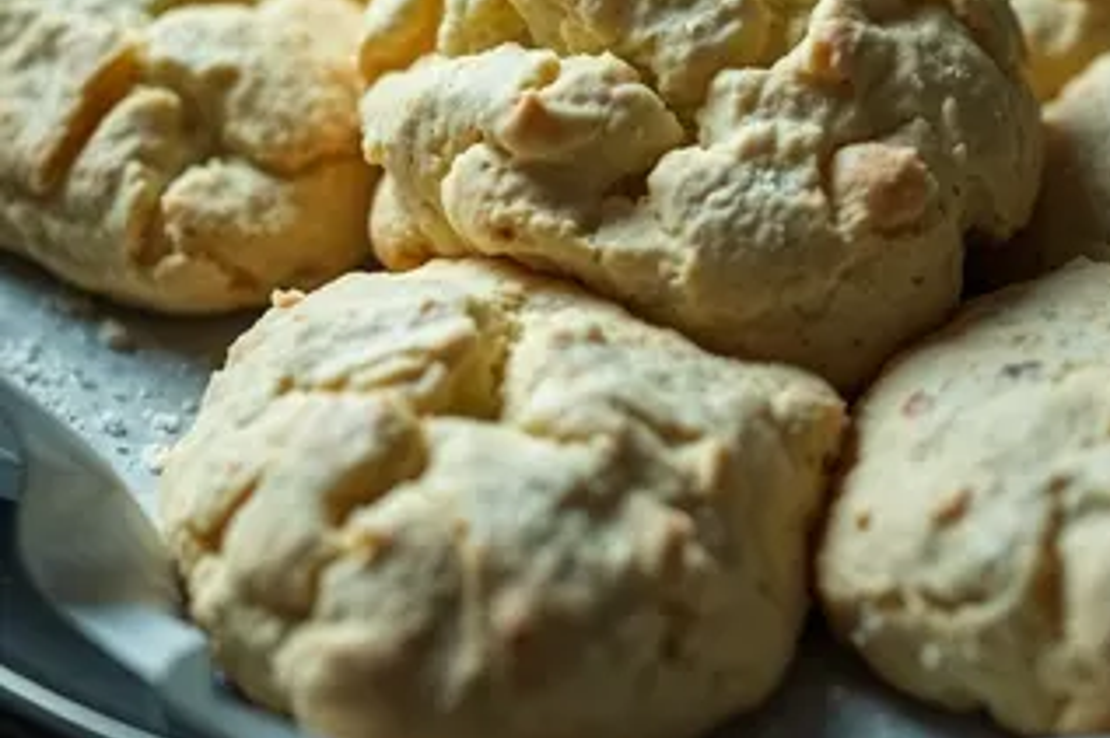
At what distance from the camera does the scone at (498, 522) appear? 40.7 centimeters
Next, the distance between the spot at (120, 722) and the scone at (498, 522). 4.8 centimeters
Is the spot at (775, 78) more distant from the camera than 30 centimeters? True or false? true
What's the range from the camera to the spot at (586, 50)? 44.3 centimeters
The spot at (586, 50) is how far from the spot at (775, 78)? 2.3 centimeters
How far is the spot at (828, 662) from where the picture was taken? 42.3 centimeters
